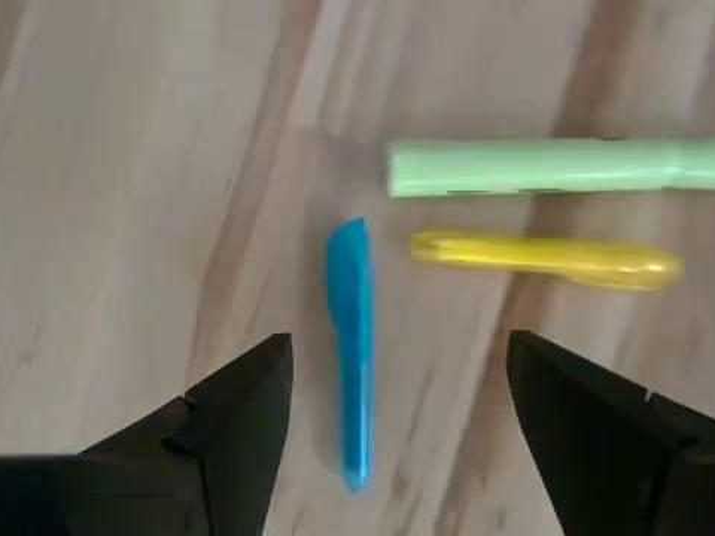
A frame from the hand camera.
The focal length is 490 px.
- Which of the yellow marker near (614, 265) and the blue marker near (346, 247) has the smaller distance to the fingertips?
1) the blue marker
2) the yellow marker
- 1)
